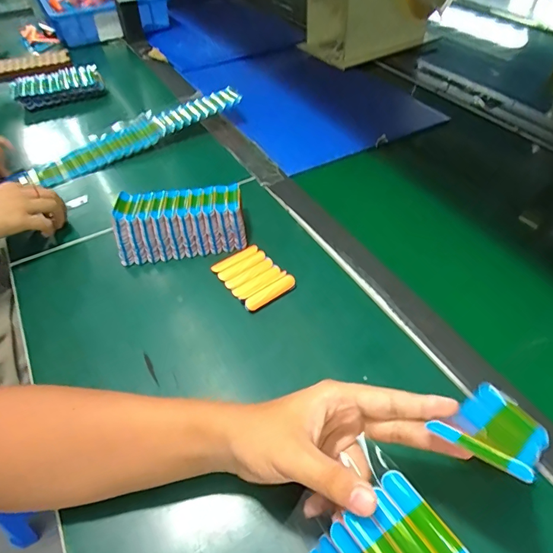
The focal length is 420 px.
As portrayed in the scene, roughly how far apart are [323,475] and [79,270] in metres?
0.403

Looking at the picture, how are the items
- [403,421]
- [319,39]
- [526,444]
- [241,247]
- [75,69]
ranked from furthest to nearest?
[319,39]
[75,69]
[241,247]
[526,444]
[403,421]

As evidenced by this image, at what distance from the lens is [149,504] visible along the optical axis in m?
0.331

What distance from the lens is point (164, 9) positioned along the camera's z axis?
1103 mm

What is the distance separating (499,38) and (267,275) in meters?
1.084

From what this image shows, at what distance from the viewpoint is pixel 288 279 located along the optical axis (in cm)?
47.6

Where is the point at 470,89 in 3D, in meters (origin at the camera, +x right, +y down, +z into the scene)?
(0.383, -0.368, 0.829)

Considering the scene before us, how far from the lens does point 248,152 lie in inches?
26.86

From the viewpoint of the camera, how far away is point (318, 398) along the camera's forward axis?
0.994 ft

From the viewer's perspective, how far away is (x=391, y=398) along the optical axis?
291mm

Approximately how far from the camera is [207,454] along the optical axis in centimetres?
30.3

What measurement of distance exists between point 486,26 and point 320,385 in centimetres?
130.7

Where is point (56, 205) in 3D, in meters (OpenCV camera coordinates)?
(-0.284, -0.092, 0.543)

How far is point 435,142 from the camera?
94.9cm

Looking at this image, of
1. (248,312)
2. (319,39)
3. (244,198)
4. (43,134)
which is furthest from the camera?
(319,39)

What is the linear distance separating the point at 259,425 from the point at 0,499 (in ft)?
0.646

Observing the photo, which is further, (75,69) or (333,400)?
(75,69)

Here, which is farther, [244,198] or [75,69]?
[75,69]

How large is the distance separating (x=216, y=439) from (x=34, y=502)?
14.4 centimetres

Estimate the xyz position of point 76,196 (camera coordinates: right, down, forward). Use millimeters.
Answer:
(-295, -118, 620)

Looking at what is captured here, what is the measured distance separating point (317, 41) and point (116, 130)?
55.9cm

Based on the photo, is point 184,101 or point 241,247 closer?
point 241,247

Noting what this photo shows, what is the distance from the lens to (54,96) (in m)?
0.779
